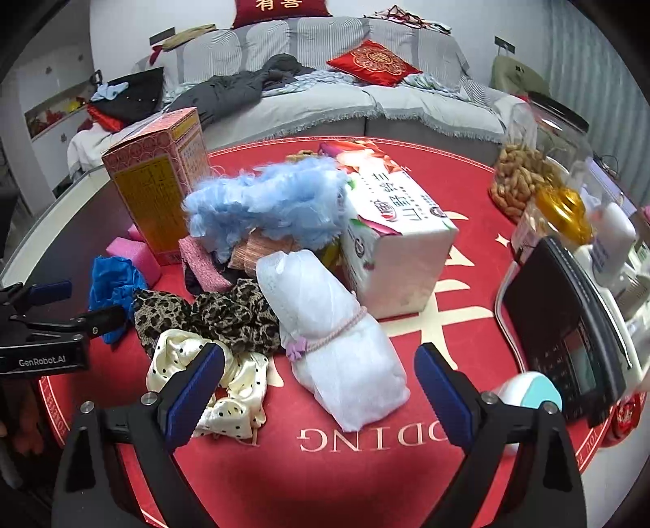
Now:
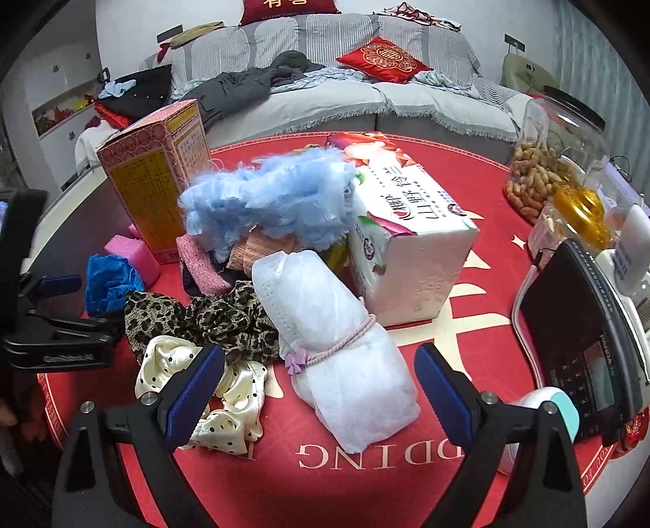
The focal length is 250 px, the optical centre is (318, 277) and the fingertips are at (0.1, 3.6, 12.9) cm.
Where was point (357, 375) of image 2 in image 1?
[352, 361]
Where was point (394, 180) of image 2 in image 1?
[382, 186]
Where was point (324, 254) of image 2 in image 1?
[319, 253]
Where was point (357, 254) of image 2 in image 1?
[348, 252]
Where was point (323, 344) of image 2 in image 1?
[321, 333]
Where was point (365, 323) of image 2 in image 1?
[357, 313]
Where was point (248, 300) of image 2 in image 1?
[249, 297]
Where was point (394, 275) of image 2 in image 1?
[382, 272]
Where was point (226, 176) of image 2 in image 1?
[227, 181]
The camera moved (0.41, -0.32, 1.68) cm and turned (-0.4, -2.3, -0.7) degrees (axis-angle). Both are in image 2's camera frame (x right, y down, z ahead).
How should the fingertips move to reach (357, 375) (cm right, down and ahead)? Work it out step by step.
Match in image 1: (352, 361)
Lens distortion: too large to triangulate
Depth by eye ≈ 11.5 cm
Right of the camera ≈ 1.9 cm
Down from the camera ≈ 4.8 cm
From the fingertips = (right, down, depth) − fingertips = (1.9, 4.8, 11.5) − (0.1, 3.6, 12.9) = (1.8, 1.2, -1.4) cm
Between the fingers? yes
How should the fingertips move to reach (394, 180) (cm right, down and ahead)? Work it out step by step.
Match in image 1: (382, 186)
Lens distortion: small
With the camera's turn undone = (382, 186) rotated by (0.4, 2.3, 0.7) degrees = (394, 184)
Shift in y = 184 − 180 = 4 px, too small to triangulate
Depth by eye ≈ 14.4 cm
Right of the camera ≈ 4.8 cm
Down from the camera ≈ -6.1 cm
From the fingertips = (right, down, depth) − fingertips = (4.8, -6.1, 14.4) − (0.1, 3.6, 12.9) = (4.7, -9.7, 1.5) cm
Between the fingers? no
